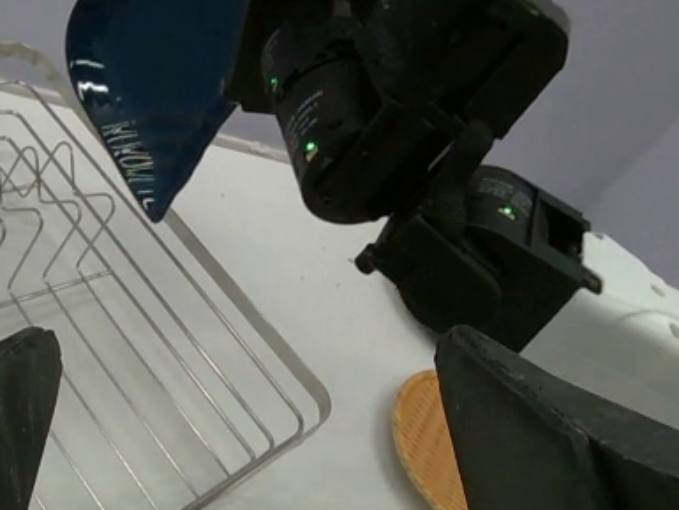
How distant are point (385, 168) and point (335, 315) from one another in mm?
416

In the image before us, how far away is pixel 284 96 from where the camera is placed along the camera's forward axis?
313 mm

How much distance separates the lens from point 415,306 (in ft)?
0.94

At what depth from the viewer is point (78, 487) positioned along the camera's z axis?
16.88 inches

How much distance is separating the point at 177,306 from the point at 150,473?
16.2 centimetres

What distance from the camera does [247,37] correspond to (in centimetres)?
33.7

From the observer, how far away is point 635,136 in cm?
102.8

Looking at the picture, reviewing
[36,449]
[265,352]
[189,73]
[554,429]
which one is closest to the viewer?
[554,429]

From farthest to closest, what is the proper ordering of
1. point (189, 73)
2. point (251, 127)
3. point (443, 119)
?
1. point (251, 127)
2. point (189, 73)
3. point (443, 119)

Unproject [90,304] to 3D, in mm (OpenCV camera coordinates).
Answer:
(-200, 40, 538)

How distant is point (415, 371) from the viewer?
0.69 m

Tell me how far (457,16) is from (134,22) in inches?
11.15

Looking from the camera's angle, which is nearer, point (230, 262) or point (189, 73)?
point (189, 73)

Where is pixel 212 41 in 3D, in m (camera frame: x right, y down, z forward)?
(-0.083, -0.138, 0.442)

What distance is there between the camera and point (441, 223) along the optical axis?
0.27 metres

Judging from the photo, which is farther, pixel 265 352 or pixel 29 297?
pixel 265 352

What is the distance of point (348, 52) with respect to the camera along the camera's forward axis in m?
0.30

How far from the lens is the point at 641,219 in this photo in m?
1.04

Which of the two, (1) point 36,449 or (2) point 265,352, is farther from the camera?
(2) point 265,352

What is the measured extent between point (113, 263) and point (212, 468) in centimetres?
20.0

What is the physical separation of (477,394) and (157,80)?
0.39 meters

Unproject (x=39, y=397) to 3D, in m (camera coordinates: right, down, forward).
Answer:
(-0.061, 0.029, 0.134)

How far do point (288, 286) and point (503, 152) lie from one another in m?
0.44
